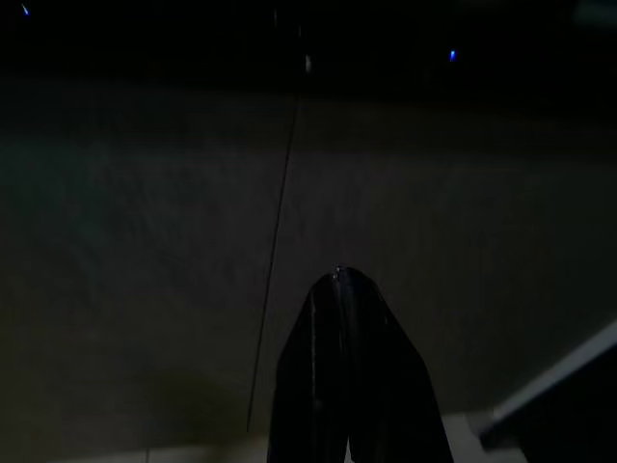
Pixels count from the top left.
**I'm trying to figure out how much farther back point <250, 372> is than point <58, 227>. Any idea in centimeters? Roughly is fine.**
About 23 centimeters.

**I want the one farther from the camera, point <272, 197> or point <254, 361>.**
Point <254, 361>.

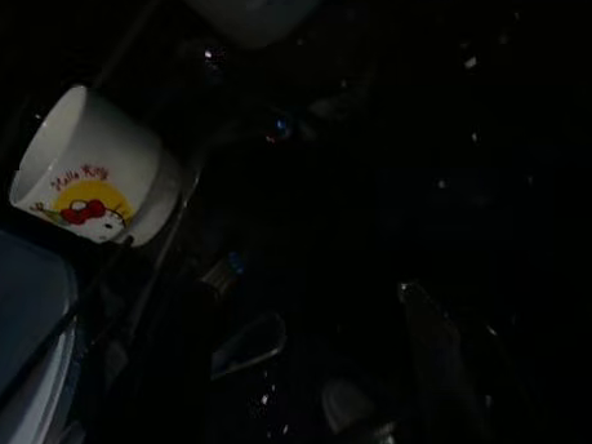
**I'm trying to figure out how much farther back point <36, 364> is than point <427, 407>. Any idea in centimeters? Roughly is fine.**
About 26 centimeters.

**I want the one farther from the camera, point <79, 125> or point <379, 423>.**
Point <79, 125>.

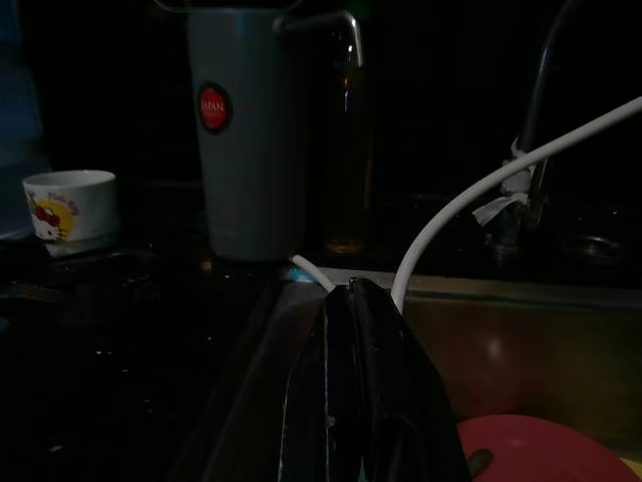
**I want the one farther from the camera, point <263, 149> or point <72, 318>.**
Point <263, 149>.

